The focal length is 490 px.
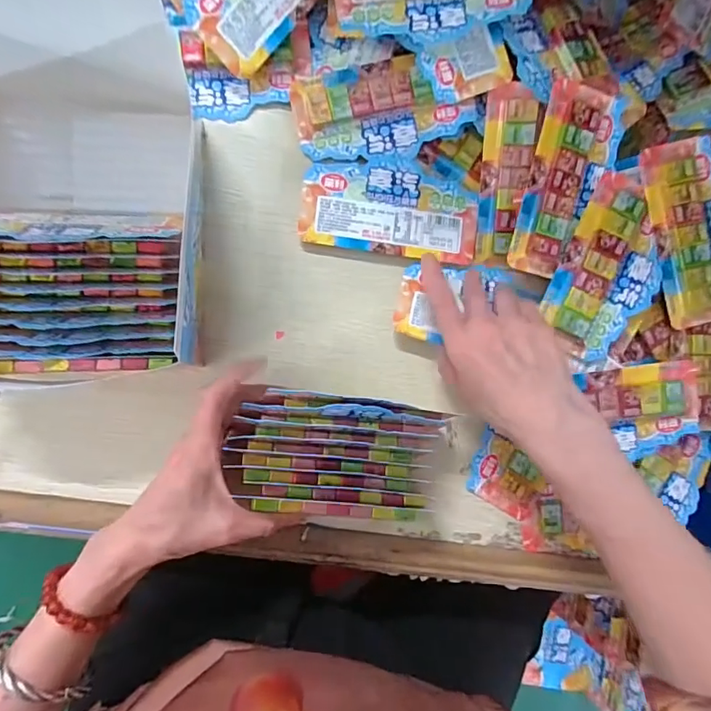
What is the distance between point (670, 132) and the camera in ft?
1.439

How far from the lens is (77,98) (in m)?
0.368

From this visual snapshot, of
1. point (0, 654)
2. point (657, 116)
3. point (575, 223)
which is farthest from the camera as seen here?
point (657, 116)

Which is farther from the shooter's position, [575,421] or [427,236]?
[427,236]

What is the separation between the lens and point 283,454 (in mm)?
337

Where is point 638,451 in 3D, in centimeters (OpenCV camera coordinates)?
(23.4, 8.0, 40.2)

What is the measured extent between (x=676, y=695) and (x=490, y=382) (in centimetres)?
20.9

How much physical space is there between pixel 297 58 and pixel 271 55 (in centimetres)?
2.2

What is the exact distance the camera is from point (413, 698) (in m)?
0.278

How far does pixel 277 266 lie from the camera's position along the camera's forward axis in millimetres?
394

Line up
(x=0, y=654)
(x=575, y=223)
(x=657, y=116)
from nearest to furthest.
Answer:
(x=0, y=654) < (x=575, y=223) < (x=657, y=116)

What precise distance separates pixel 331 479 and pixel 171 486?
10.6 centimetres

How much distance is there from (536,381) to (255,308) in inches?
8.62

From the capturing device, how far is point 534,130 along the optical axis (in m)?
0.386

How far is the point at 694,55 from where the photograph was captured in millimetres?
432

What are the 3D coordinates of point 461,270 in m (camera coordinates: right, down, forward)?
(0.090, -0.071, 0.412)

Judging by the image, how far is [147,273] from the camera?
1.115ft

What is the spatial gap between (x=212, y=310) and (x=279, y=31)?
0.719 ft

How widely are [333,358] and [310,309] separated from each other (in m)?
0.044

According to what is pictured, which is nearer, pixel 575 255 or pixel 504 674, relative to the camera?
pixel 575 255

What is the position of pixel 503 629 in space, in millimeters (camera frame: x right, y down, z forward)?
(145, 271, 477)

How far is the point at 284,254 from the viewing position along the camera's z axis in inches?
15.51

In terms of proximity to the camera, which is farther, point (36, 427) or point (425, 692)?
point (36, 427)
